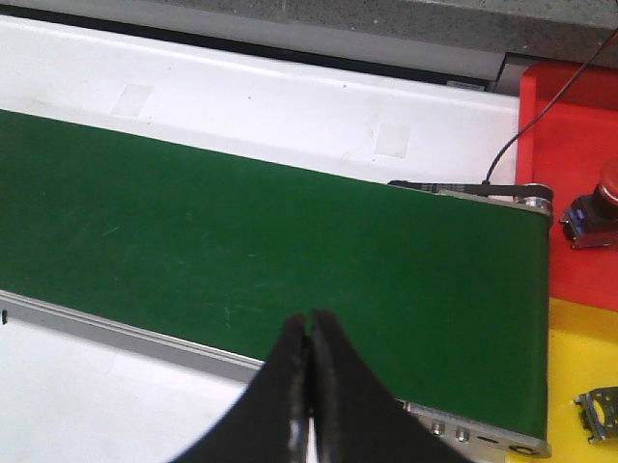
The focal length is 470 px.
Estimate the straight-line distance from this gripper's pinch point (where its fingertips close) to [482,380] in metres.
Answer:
0.196

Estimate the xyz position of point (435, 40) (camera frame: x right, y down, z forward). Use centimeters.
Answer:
(12.3, -17.1, 45.5)

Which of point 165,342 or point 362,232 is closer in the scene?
point 165,342

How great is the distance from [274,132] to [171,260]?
0.199 meters

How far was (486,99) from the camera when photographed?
0.488 metres

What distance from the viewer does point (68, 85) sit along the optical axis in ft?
1.719

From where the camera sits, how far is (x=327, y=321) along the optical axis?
0.106 metres

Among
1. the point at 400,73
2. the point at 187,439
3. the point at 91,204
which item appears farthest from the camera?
the point at 400,73

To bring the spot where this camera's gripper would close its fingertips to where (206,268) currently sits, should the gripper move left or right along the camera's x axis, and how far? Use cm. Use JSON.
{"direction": "left", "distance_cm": 7.0}

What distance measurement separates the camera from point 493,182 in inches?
16.89

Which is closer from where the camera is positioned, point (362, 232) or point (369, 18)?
point (362, 232)

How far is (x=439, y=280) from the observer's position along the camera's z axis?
1.014ft

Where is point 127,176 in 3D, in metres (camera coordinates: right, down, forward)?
(-0.136, -0.034, 0.365)

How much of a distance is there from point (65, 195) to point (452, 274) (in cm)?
28.5

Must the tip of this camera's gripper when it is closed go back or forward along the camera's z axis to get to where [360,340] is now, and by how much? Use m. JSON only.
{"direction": "forward", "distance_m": 0.174}

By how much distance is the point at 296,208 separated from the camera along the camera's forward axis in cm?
34.2

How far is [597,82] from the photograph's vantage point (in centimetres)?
45.0

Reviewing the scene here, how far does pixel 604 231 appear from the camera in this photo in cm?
36.7

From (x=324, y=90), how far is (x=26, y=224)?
308mm

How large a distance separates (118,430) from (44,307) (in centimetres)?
10.0

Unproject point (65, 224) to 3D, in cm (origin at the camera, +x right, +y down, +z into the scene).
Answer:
(-17.3, 0.3, 34.4)

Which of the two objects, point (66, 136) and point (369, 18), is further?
point (369, 18)

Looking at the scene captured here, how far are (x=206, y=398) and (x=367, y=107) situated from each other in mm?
315

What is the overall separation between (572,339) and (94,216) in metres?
0.361

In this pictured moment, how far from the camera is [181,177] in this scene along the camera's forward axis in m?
0.362

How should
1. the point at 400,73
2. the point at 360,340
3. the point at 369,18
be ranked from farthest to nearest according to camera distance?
the point at 400,73 → the point at 369,18 → the point at 360,340

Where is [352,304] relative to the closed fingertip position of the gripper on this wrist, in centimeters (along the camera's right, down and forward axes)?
(2.7, 2.2, 18.6)
